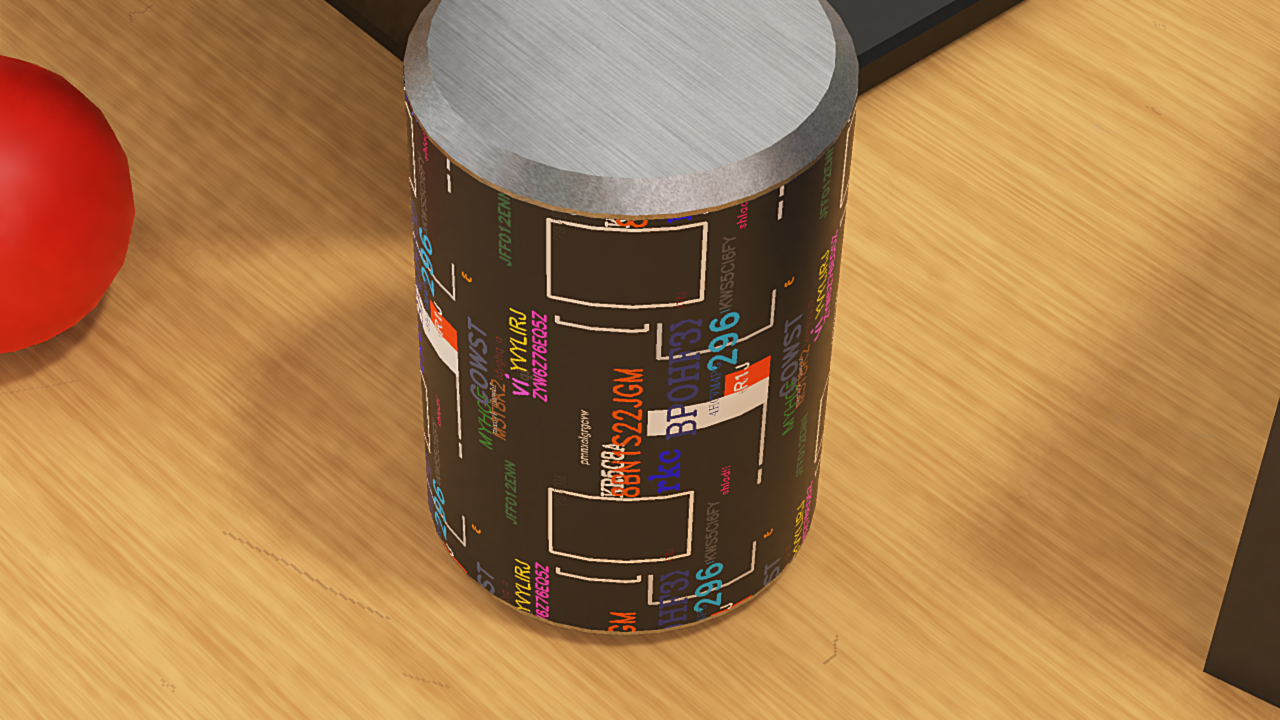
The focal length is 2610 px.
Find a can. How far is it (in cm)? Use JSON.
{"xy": [626, 294], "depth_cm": 41.1}
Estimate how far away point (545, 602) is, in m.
0.469
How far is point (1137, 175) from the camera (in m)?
0.569
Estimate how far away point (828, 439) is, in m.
0.512
